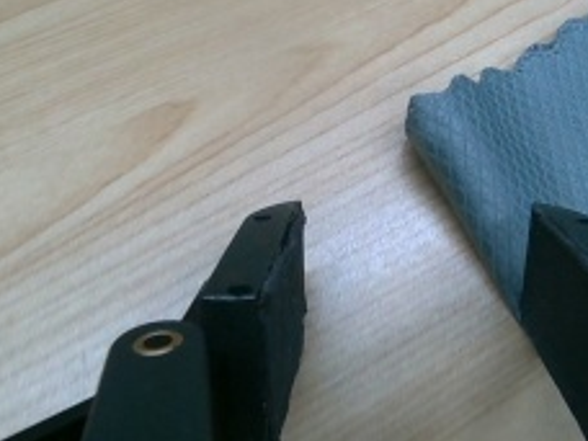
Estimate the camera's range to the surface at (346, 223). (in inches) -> From the viewpoint of this photo, the surface at (346, 223) is 4.7 in away.
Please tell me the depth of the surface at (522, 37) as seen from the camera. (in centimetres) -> In this image, the depth of the surface at (522, 37) is roughly 13.9 cm.
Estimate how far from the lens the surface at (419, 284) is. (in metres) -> The camera sees the surface at (419, 284) at a depth of 0.110 m.
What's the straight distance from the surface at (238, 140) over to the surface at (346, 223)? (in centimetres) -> The real-world distance between the surface at (238, 140) and the surface at (346, 223) is approximately 3.3 cm.
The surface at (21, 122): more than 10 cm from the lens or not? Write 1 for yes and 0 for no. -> 1
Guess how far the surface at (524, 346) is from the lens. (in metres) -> The surface at (524, 346) appears at a camera distance of 0.102 m.
